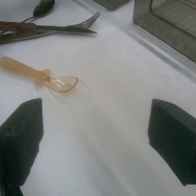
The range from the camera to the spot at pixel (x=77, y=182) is 0.163 m.
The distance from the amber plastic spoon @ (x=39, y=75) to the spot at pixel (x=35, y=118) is 0.153 m.
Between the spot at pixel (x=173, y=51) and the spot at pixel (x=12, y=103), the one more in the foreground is the spot at pixel (x=12, y=103).
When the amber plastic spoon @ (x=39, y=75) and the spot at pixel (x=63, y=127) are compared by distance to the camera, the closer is the spot at pixel (x=63, y=127).
